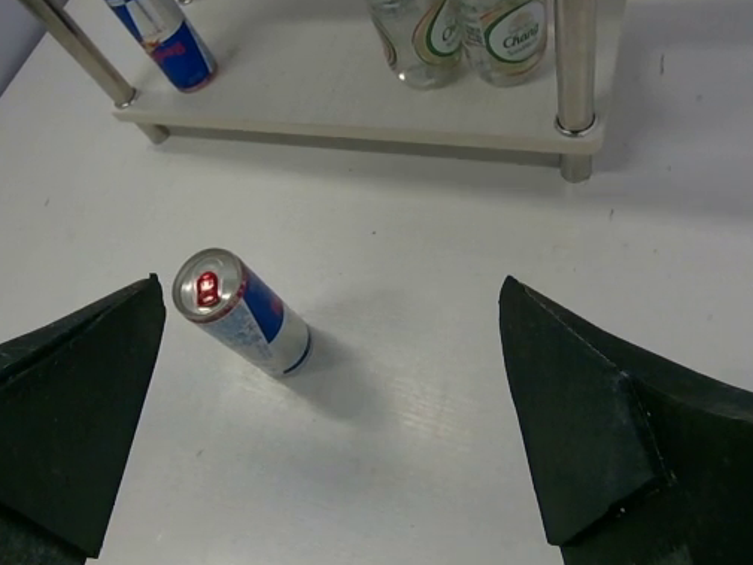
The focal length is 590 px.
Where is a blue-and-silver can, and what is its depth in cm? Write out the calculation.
Location: (155, 24)
Opposite edges: (135, 36), (178, 6)
Span in the image = sqrt((178 - 135)**2 + (36 - 6)**2) = 52 px
Physical span ~ 4.8 cm
Distance from the camera = focal length * physical span / span in the image = 590 * 4.8 / 52 = 54.5 cm
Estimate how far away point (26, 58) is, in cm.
89.4
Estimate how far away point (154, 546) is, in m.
0.441
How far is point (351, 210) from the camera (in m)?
0.538
